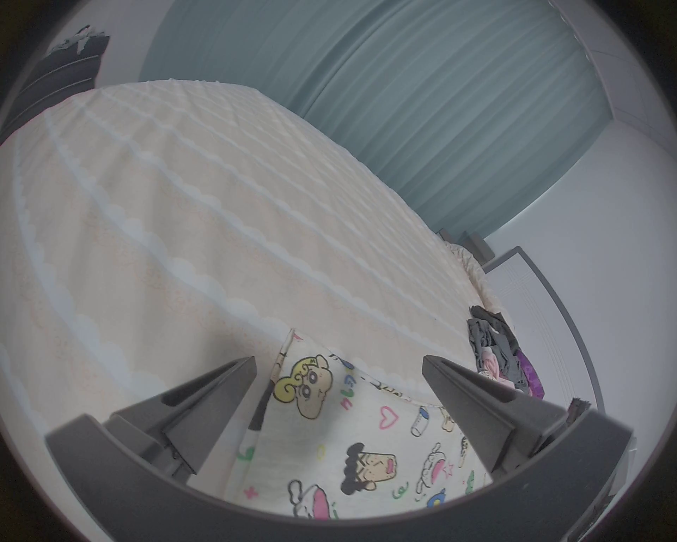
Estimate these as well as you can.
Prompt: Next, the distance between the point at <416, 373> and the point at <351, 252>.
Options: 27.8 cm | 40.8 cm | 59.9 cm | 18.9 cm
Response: 18.9 cm

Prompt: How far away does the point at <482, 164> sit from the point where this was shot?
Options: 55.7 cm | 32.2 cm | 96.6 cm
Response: 96.6 cm

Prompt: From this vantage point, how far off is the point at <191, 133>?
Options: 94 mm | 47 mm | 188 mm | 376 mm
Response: 188 mm

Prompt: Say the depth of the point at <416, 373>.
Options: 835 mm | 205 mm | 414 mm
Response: 205 mm

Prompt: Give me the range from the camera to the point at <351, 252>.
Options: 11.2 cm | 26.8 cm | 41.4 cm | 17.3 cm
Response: 26.8 cm

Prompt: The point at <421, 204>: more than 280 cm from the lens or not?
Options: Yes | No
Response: No

